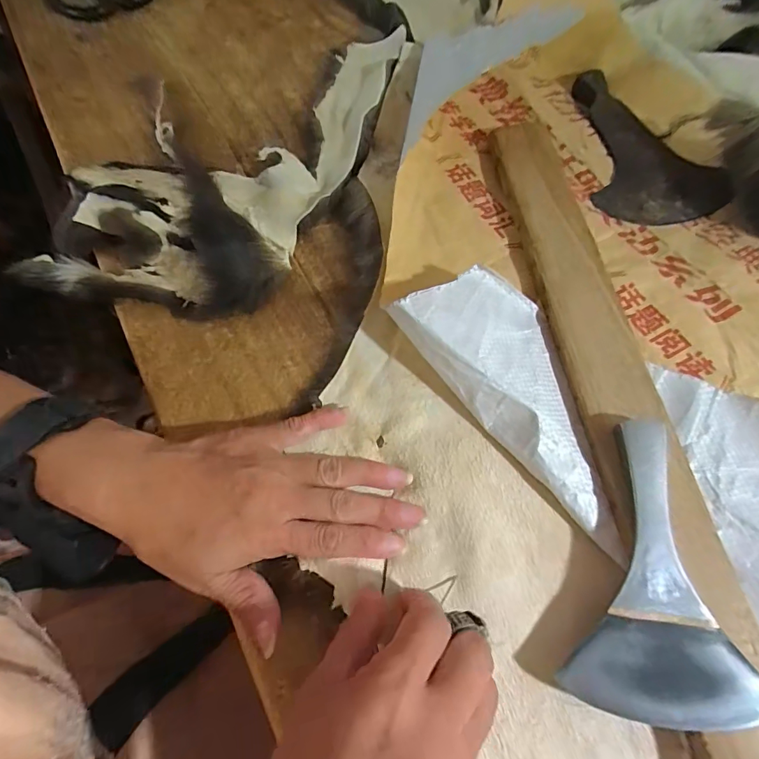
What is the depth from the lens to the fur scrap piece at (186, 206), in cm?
35.2
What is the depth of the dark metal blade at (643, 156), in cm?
37.4
